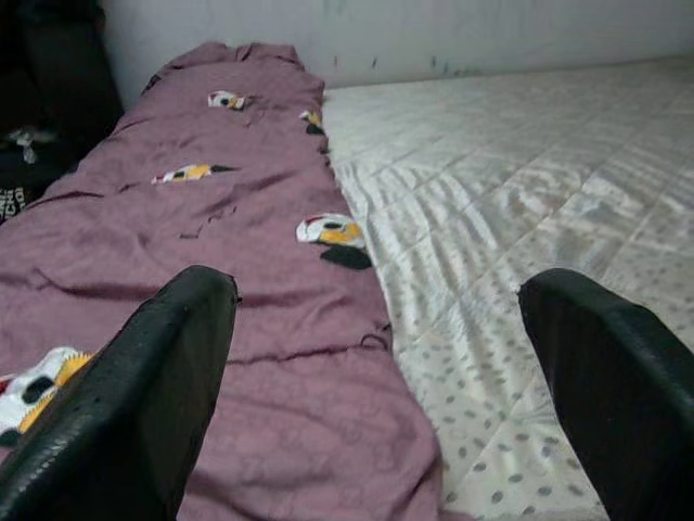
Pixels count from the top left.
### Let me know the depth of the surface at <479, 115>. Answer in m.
0.996 m or so.

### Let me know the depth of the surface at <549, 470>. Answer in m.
0.278 m or so.

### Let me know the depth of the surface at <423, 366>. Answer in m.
0.363 m or so.

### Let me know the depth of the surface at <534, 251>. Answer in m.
0.496 m or so.

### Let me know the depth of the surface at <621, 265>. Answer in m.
0.460 m or so.

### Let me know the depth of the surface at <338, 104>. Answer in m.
1.197 m or so.

